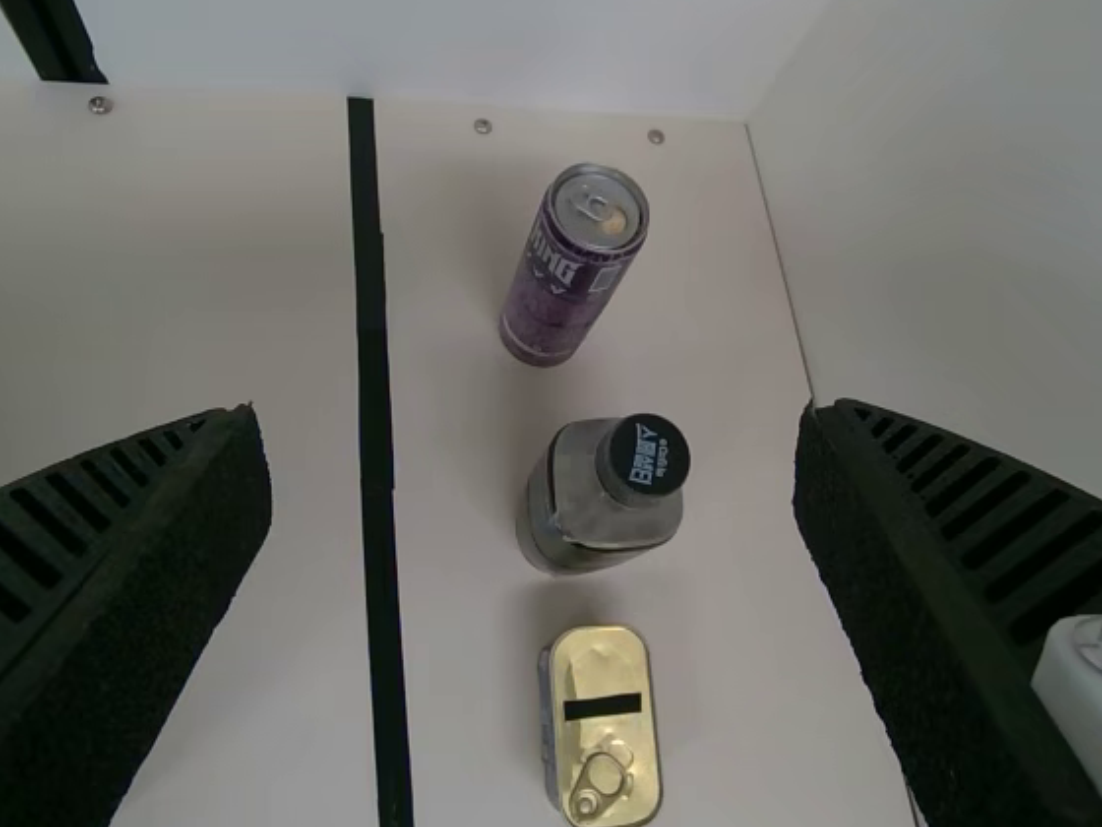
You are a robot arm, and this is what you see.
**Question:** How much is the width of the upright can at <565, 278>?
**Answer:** Approximately 5.5 centimeters

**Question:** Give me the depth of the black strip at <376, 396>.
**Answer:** Approximately 48.7 centimeters

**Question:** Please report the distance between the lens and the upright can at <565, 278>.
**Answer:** Approximately 41.4 centimeters

